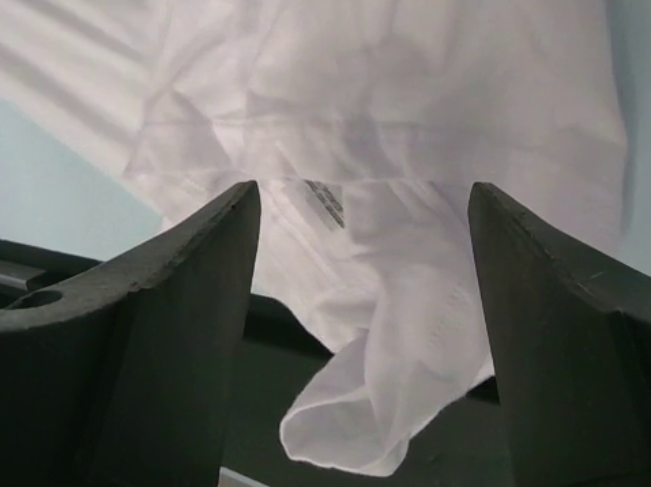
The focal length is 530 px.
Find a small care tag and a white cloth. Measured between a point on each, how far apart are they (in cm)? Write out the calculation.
Small care tag: at (323, 197), depth ≈ 24.0 cm
White cloth: at (377, 27), depth ≈ 21.9 cm
Offset across the image ≈ 7.4 cm
Depth offset = 24.0 − 21.9 = 2.1 cm
Straight-line distance = √(offset across the image² + depth offset²) = √(7.4² + 2.1²) = 7.7 cm
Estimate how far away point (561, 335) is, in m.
0.081
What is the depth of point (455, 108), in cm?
21.8
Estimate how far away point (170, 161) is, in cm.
27.2
